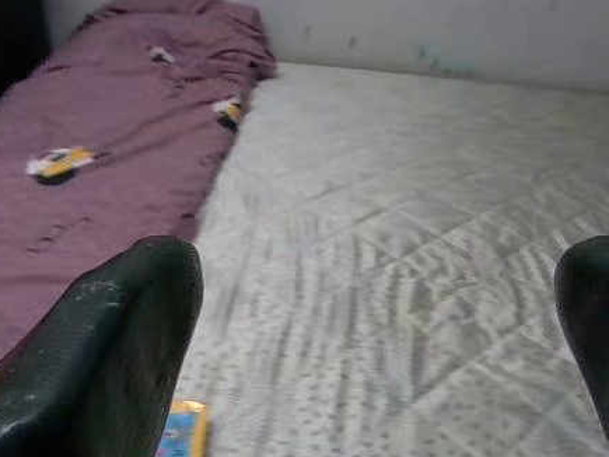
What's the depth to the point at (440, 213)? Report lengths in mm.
Around 886 mm

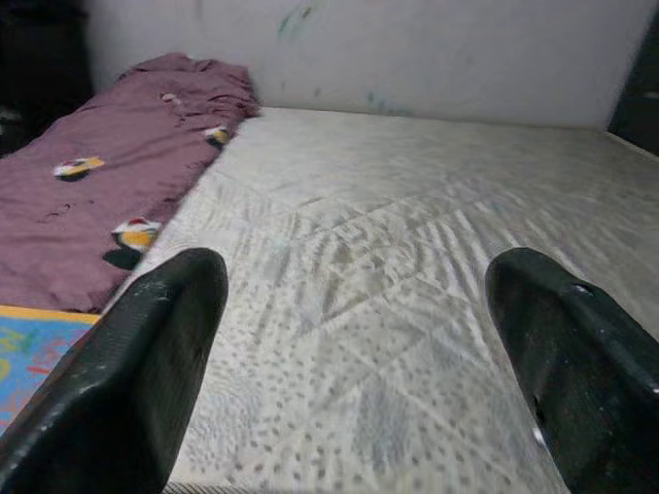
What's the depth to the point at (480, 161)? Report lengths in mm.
Around 1115 mm

